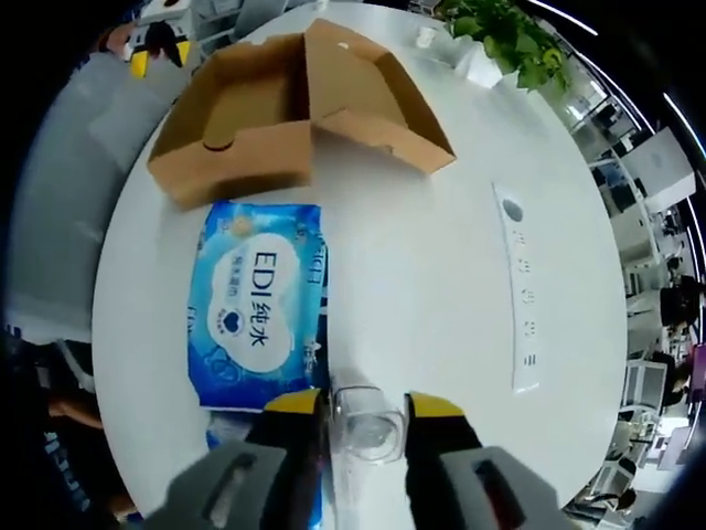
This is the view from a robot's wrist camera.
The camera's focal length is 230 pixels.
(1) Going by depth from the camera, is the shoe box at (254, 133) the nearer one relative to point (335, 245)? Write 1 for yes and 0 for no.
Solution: 1
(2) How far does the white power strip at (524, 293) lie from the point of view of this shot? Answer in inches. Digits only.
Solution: 10.0
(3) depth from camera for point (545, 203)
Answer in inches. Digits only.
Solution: 12.1
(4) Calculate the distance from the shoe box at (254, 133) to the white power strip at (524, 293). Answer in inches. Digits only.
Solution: 13.5
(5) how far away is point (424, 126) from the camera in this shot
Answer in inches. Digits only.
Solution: 9.4
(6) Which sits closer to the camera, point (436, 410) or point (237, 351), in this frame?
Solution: point (436, 410)
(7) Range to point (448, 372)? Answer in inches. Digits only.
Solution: 8.4
